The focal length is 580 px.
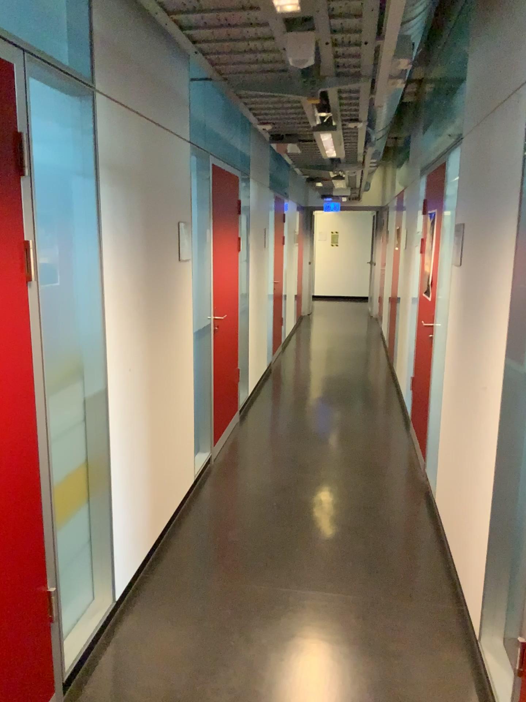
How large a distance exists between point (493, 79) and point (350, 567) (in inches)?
90.0

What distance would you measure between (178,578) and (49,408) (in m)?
1.21

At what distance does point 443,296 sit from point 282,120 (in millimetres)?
1417

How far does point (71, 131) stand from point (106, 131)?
15 centimetres

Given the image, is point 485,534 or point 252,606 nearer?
point 485,534

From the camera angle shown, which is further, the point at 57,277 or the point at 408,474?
the point at 408,474

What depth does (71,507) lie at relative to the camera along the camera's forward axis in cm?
222

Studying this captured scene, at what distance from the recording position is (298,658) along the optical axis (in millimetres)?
2289

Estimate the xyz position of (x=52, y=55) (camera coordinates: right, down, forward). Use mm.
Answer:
(-765, -1051, 2119)

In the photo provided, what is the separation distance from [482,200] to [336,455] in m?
2.45

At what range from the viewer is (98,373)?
226 cm

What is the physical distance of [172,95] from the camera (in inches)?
114

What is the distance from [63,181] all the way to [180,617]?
1864 mm

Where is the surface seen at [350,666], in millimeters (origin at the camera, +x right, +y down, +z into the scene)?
(344, 1252, 2254)

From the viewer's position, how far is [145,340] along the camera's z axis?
108 inches

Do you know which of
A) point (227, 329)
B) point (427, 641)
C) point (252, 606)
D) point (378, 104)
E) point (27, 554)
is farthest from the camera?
point (227, 329)

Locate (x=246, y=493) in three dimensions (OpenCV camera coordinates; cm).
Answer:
(-10, 97, 375)

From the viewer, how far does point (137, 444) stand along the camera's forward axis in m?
2.73

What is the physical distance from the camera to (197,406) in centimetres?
401

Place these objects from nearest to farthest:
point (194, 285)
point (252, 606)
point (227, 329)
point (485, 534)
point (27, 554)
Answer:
1. point (27, 554)
2. point (485, 534)
3. point (252, 606)
4. point (194, 285)
5. point (227, 329)

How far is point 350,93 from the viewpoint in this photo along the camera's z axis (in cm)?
278

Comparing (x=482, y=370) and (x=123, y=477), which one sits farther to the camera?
(x=123, y=477)

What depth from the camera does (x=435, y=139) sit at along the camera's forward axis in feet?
12.3
